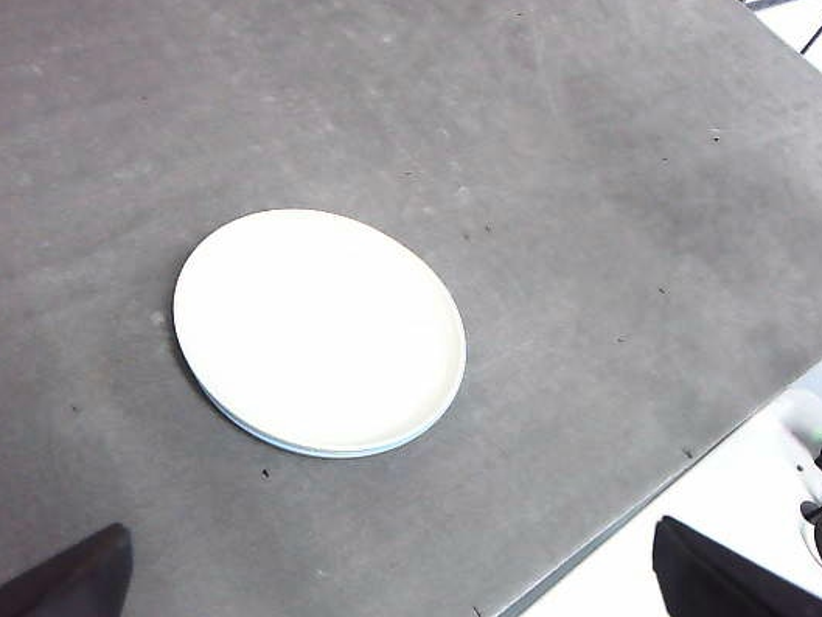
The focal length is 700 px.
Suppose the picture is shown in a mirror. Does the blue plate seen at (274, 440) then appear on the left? no
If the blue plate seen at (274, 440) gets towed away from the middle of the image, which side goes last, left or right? right
